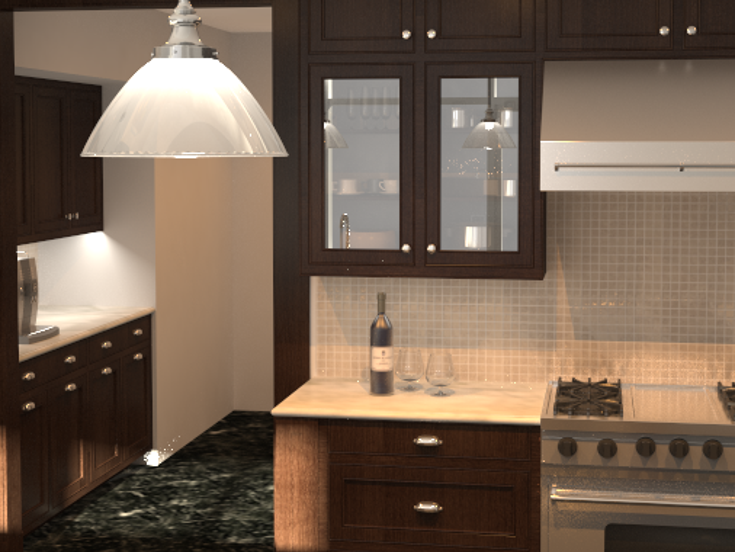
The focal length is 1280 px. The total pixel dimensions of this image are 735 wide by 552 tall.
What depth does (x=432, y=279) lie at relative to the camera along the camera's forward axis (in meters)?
5.01

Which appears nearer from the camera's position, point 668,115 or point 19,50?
point 668,115

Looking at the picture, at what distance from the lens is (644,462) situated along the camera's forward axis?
4.27 metres

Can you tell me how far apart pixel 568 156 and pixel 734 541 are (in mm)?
1394

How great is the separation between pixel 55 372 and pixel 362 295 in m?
1.79

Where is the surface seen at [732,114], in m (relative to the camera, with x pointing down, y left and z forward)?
(-0.54, -1.22, 4.26)

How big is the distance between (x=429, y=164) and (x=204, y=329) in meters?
3.85

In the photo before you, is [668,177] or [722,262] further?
[722,262]

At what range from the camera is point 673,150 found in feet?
13.8

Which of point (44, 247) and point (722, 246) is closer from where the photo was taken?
point (722, 246)

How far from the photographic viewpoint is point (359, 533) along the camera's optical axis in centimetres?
453

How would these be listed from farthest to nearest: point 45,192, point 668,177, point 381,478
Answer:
point 45,192, point 381,478, point 668,177

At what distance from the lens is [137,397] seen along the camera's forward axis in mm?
7158

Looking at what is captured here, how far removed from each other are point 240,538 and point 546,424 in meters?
2.23

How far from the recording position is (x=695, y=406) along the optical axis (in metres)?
4.52

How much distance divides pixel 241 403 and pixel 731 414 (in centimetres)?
506

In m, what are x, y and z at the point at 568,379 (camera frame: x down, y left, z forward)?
(0.40, -0.77, 4.95)

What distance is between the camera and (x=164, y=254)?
24.4 ft

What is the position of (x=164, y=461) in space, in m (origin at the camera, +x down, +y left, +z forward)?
(1.07, 1.17, 7.50)

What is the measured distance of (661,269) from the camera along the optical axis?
15.9 feet

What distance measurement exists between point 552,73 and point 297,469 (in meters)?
1.66

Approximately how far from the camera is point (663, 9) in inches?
175

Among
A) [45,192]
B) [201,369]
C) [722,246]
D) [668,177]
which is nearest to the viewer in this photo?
[668,177]
